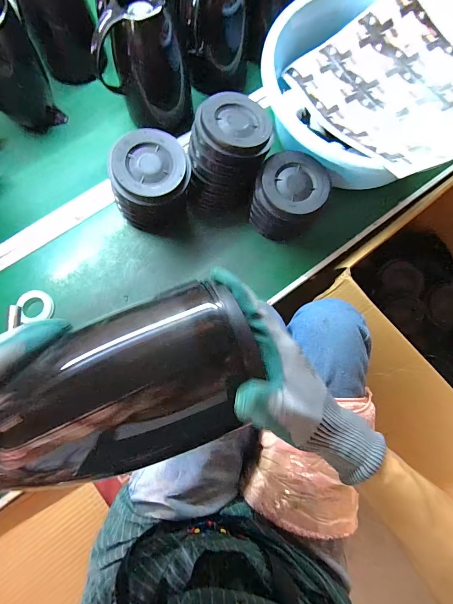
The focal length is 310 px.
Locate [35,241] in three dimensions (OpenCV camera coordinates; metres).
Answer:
(-0.347, -0.109, 0.569)

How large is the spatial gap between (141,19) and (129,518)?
2.305 ft

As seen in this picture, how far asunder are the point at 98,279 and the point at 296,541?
49.5cm

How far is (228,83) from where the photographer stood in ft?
2.099

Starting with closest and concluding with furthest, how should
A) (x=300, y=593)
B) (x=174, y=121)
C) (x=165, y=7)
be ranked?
1. (x=300, y=593)
2. (x=165, y=7)
3. (x=174, y=121)

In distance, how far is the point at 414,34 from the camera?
553 mm

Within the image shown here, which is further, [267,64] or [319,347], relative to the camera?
[267,64]

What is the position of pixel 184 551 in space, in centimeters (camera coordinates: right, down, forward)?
(-4.7, 27.8, 34.9)

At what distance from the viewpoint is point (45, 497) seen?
0.516 meters

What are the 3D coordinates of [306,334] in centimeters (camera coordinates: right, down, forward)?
(10.9, 4.4, 42.5)

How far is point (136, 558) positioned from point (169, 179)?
19.83 inches

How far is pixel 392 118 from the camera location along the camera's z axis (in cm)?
52.8

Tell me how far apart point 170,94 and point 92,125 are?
19.6 centimetres

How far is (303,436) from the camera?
0.241 metres

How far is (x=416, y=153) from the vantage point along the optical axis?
483 mm

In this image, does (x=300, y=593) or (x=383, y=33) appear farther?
(x=383, y=33)

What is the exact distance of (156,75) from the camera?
54.0 centimetres

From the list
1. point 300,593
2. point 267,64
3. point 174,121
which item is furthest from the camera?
point 174,121

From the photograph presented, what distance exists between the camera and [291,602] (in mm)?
340

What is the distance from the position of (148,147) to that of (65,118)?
0.299 m

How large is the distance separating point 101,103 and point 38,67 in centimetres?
11.4

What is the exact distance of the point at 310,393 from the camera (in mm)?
254

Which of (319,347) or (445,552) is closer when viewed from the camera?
(445,552)
